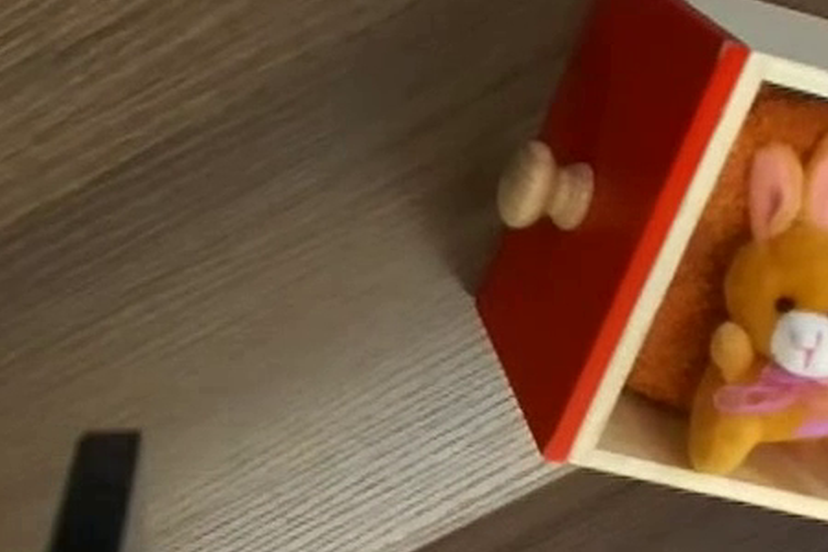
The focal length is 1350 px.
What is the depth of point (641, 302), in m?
0.345
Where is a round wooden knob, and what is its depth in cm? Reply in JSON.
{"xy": [545, 192], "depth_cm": 37.4}
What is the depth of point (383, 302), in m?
0.444
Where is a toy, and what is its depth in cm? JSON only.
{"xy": [797, 381], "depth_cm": 35.6}
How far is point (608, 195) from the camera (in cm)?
36.1
